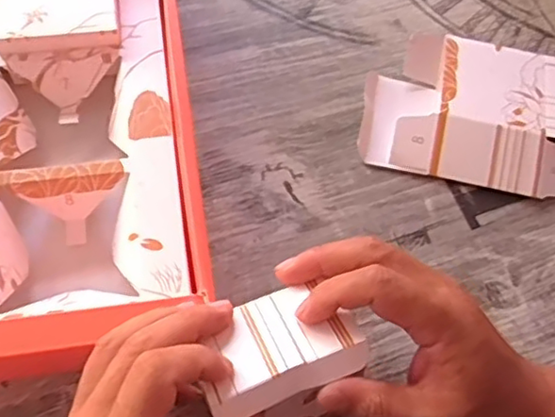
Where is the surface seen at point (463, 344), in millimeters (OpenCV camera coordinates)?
(91, 67, 300)

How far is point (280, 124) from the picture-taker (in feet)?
1.585

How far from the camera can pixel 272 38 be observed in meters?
0.523

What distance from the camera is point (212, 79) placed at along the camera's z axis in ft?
1.630

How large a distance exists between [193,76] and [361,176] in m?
0.158

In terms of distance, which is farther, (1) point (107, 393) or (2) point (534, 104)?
(2) point (534, 104)

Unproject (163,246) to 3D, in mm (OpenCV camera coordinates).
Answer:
(-73, 24, 391)

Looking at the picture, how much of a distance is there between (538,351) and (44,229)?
350 millimetres

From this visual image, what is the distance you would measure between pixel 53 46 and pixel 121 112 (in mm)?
69

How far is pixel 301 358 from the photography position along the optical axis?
30.3 cm

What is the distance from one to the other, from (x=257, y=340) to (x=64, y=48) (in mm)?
267

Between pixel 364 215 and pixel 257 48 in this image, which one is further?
pixel 257 48

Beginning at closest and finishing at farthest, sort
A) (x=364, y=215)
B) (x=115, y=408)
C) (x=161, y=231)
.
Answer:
(x=115, y=408) → (x=161, y=231) → (x=364, y=215)

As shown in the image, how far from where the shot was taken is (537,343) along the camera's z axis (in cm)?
42.1

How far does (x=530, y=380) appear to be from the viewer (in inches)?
12.51

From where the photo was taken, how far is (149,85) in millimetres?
442

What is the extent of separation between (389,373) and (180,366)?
0.180 m

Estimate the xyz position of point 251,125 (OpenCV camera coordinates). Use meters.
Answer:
(-0.020, -0.065, 0.480)

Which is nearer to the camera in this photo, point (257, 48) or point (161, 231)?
point (161, 231)

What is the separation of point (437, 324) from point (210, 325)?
113 mm

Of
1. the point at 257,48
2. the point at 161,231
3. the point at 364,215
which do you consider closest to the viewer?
the point at 161,231

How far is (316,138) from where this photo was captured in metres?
0.481

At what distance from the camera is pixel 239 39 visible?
51.8cm
